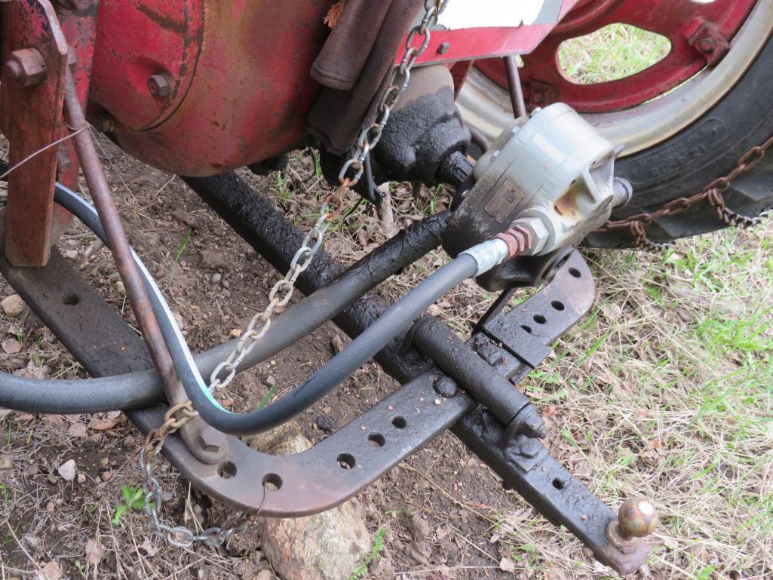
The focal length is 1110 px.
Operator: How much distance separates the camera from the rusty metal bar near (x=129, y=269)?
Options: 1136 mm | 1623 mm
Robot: 1136 mm
